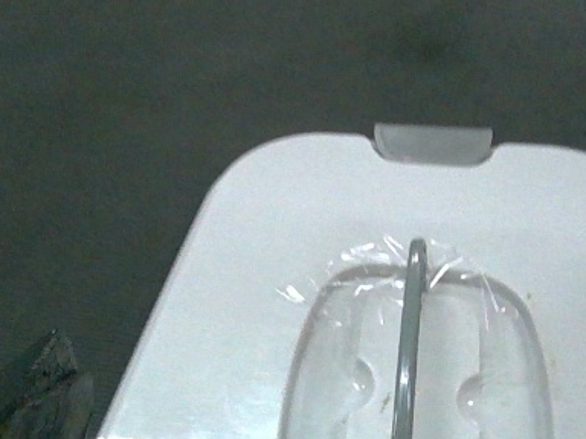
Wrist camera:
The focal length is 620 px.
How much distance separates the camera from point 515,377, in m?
It's 0.238 m away.

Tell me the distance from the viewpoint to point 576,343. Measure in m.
It's roughly 0.247 m from the lens.

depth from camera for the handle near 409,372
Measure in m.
Estimated at 0.240 m.

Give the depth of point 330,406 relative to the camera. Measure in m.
I'd estimate 0.239 m.

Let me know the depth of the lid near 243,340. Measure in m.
About 0.262 m.

